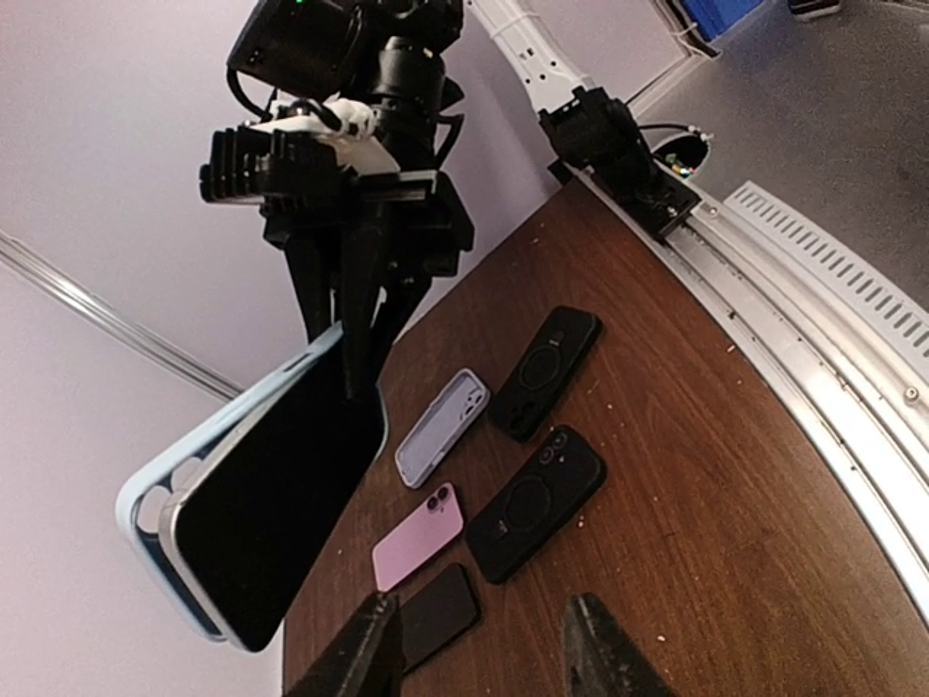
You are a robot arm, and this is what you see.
To avoid a collision with the bare black phone at (443, 610), should the gripper sidestep left or right?
=> Right
Along the horizontal axis, is the end effector left of the pink phone at (437, 522)? (yes/no)
=> No
